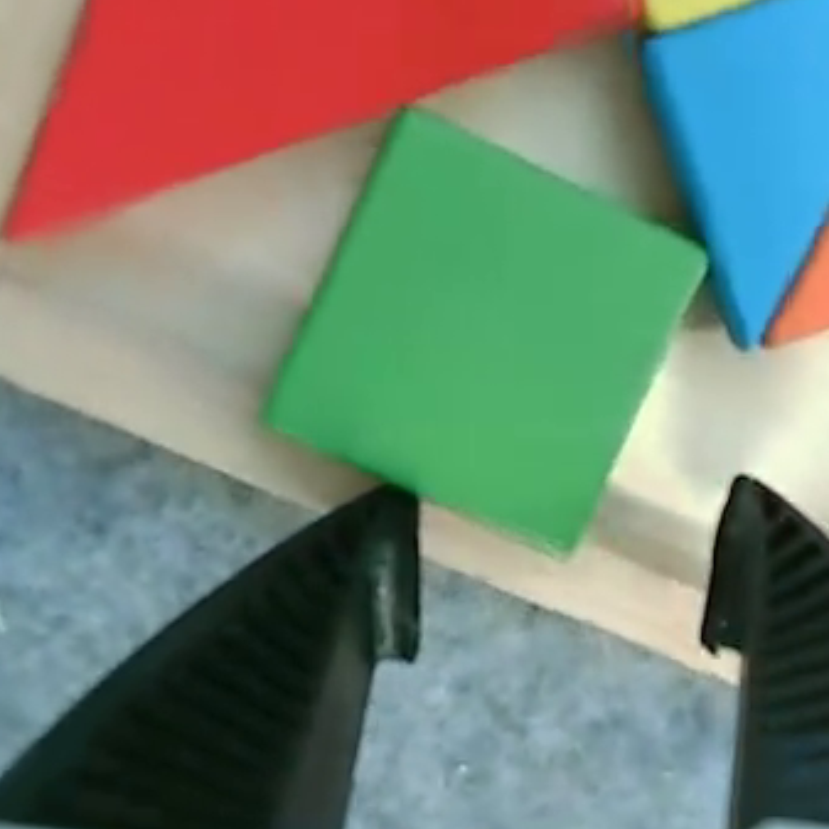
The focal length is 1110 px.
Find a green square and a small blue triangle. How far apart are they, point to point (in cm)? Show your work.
Green square: pixel (493, 316), depth ≈ 11.6 cm
Small blue triangle: pixel (773, 89), depth ≈ 11.0 cm
Difference across the image ≈ 3.6 cm
Depth difference = 11.6 - 11.0 = 0.6 cm
Distance = √(difference across the image² + depth difference²) = √(3.6² + 0.6²) = 3.6 cm
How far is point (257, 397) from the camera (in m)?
0.123
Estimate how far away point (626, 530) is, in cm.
13.0
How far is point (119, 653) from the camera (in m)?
0.135
